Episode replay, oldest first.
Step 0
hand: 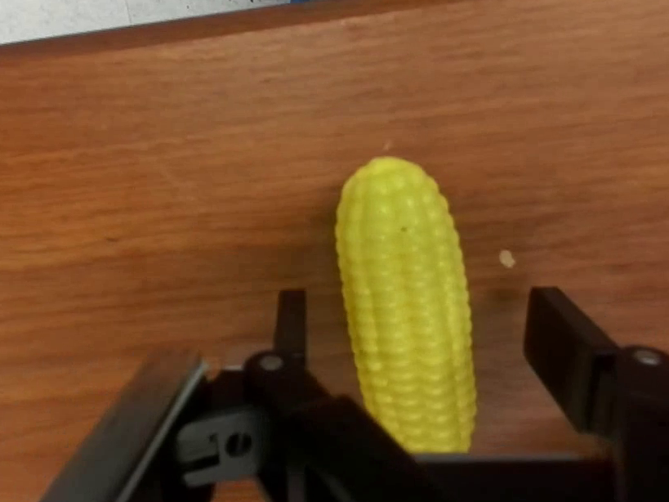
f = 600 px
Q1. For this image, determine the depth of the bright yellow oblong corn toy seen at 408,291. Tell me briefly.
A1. I'd say 17 cm.

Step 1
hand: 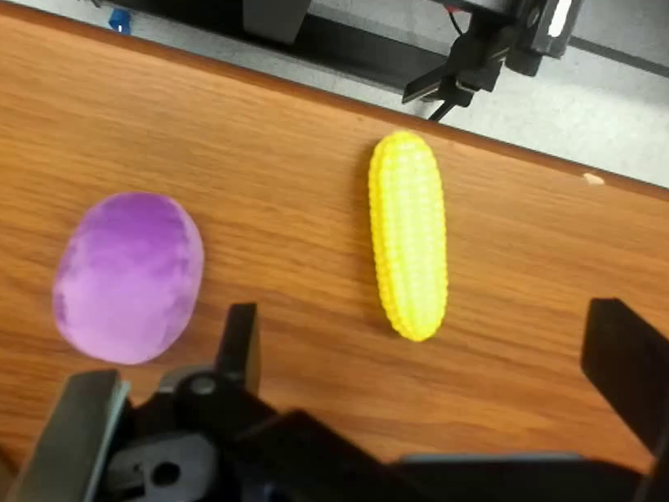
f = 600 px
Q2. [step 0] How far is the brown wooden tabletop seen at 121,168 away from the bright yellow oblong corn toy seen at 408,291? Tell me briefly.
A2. Around 10 cm, point to point.

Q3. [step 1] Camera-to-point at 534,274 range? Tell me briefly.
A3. I'd say 31 cm.

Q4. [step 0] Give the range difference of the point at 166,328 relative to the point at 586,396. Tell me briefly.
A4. Looks like 6 cm.

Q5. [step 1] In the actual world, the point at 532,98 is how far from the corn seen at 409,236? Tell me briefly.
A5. ~82 cm

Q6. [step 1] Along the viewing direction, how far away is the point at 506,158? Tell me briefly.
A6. Roughly 29 cm from the viewpoint.

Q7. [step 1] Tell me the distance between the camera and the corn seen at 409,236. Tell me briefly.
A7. The camera is 27 cm from the corn seen at 409,236.

